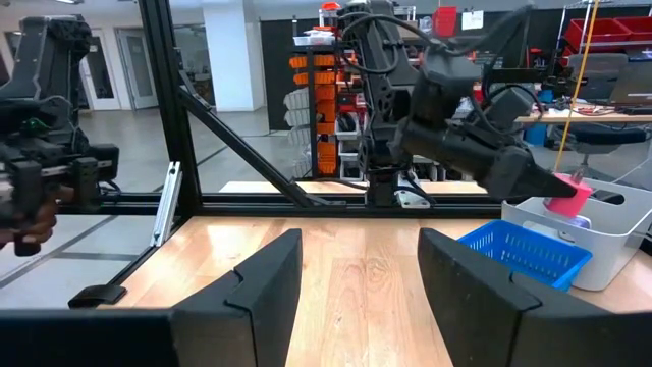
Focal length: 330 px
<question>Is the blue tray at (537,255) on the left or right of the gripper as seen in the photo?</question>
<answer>Right, as far as I can tell.</answer>
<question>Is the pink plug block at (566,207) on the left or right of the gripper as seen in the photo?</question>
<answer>Right, as far as I can tell.</answer>
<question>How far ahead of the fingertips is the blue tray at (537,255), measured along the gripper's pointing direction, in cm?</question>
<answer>25.3cm.</answer>
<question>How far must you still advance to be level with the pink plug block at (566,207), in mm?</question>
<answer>About 268mm.</answer>
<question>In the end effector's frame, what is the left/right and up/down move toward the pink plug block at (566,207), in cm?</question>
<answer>Shift 28.1cm right and 11.1cm down.</answer>
